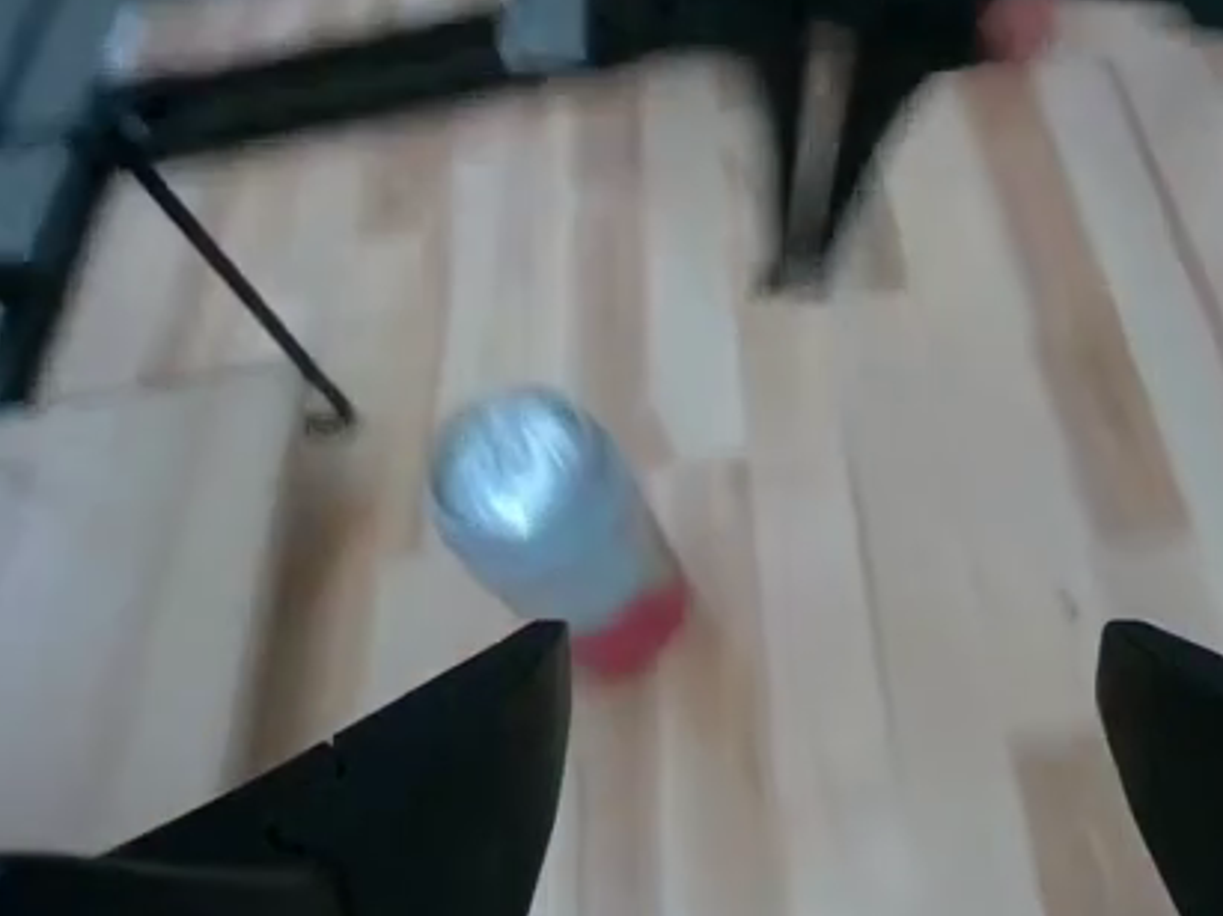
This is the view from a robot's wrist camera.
140 mm of clearance, enough for the pink can? (yes/no) Answer: Yes.
Along the viewing direction, how far away is the pink can? [mm] Answer: 307 mm.
